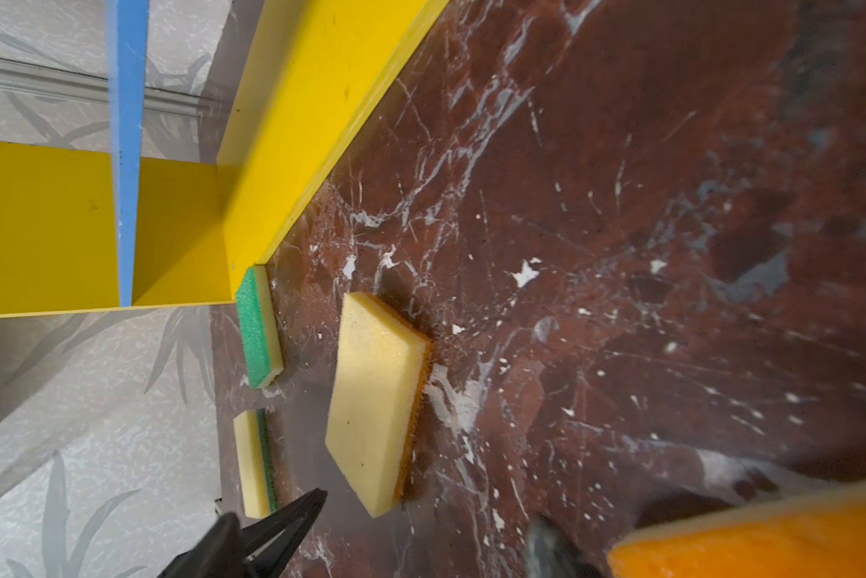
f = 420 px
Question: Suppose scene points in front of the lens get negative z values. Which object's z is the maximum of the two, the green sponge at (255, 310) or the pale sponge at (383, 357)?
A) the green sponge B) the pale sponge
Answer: B)

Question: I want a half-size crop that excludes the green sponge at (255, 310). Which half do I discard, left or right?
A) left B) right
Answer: A)

